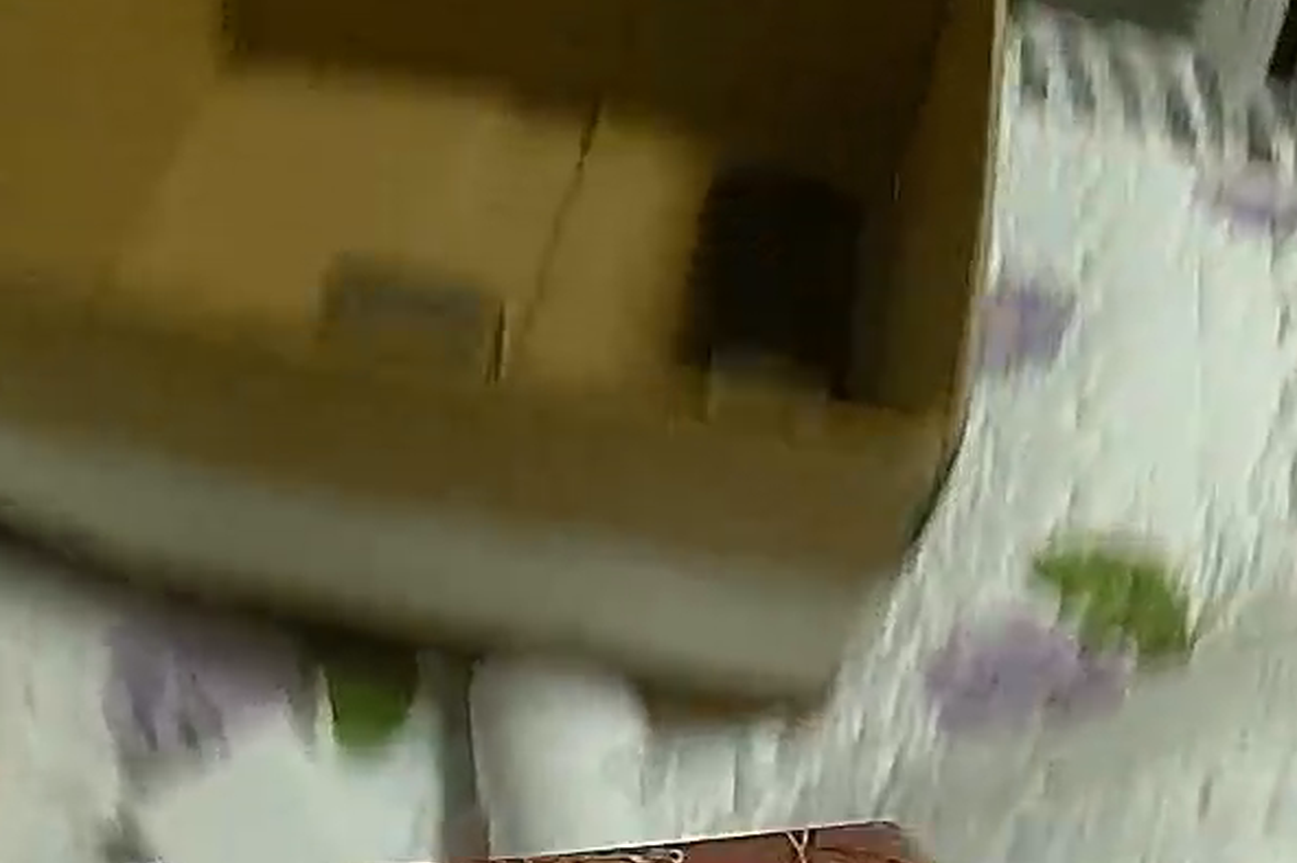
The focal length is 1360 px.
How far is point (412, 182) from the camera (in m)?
0.37
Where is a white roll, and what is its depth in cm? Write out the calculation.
Position in the image: (555, 726)
Endpoints: (475, 760), (650, 745)
Span in pixels = √((650 − 475)² + (760 − 745)²) = 176 px
Physical span ≈ 3.4 cm
Depth = focal length × physical span ÷ span in pixels = 1360 × 3.4 ÷ 176 = 26.3 cm
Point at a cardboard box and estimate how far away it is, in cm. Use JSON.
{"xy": [250, 239], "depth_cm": 35.6}
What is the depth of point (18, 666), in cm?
28.0
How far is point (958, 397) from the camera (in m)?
0.21
